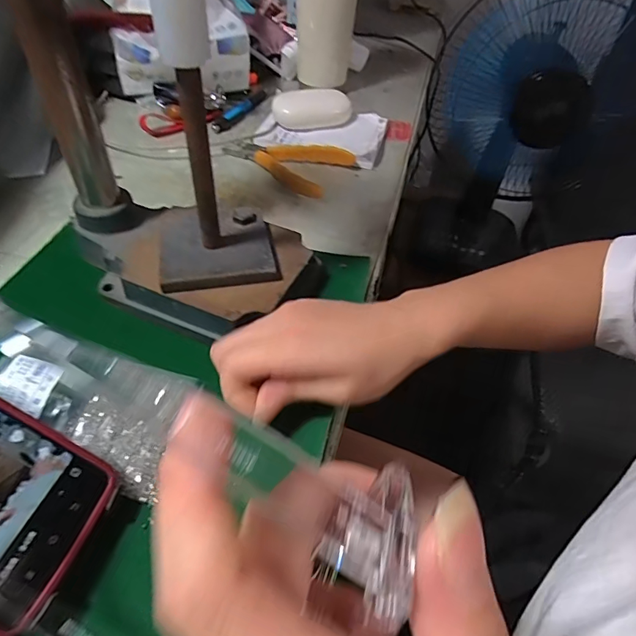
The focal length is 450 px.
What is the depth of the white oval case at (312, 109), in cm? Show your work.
Opposite edges: (272, 111), (352, 107)
Physical size across the line of sight ≈ 9.7 cm
Size in the image = √((352 - 272)² + (111 - 107)²) = 80 px
Distance = focal length × physical size / size in the image = 450 × 9.7 / 80 = 54.6 cm
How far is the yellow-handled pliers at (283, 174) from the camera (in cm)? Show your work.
Opposite edges: (225, 153), (355, 156)
Physical size across the line of sight ≈ 14.1 cm
Size in the image = √((355 - 225)² + (156 - 153)²) = 130 px
Distance = focal length × physical size / size in the image = 450 × 14.1 / 130 = 48.8 cm
